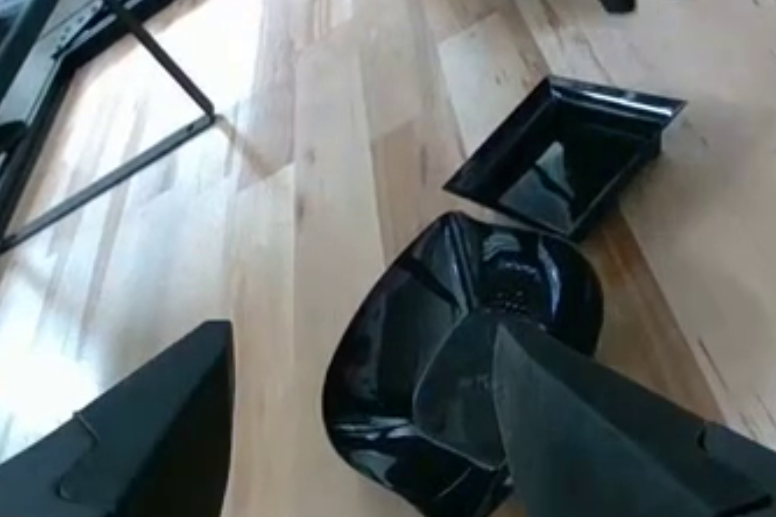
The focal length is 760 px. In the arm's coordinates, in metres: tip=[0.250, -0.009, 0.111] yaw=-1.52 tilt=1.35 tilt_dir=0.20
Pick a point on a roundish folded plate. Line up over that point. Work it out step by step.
Roundish folded plate: pixel (455, 366)
Spot straight below the gripper: below the image
Offset right in the image: about -0.020 m
Offset up in the image: about 0.088 m
Image right, in the arm's axes = (cos(yaw), sin(yaw)) = (cos(-1.52), sin(-1.52)) = (0.051, -0.999)
Image up, in the arm's axes = (-sin(yaw), cos(yaw)) = (0.999, 0.051)
Move = offset right * image right + offset up * image up = -0.020 * (0.051, -0.999) + 0.088 * (0.999, 0.051) = (0.087, 0.024) m
New position = tip + move = (0.250, -0.009) + (0.087, 0.024) = (0.337, 0.015) m
Length of the move = sqrt(0.087^2 + 0.024^2) = 0.090 m
Lined up already (within 0.02 m)? 0.090 >= 0.02, so no
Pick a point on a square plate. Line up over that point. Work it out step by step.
Square plate: pixel (562, 157)
Spot straight below the gripper: below the image
Offset right in the image: about 0.036 m
Offset up in the image: about 0.163 m
Image right, in the arm's axes = (cos(yaw), sin(yaw)) = (cos(-1.52), sin(-1.52)) = (0.051, -0.999)
Image up, in the arm's axes = (-sin(yaw), cos(yaw)) = (0.999, 0.051)
Move = offset right * image right + offset up * image up = 0.036 * (0.051, -0.999) + 0.163 * (0.999, 0.051) = (0.165, -0.028) m
New position = tip + move = (0.250, -0.009) + (0.165, -0.028) = (0.415, -0.037) m
Length of the move = sqrt(0.165^2 + (-0.028)^2) = 0.167 m
Lined up already (within 0.02 m)? 0.167 >= 0.02, so no
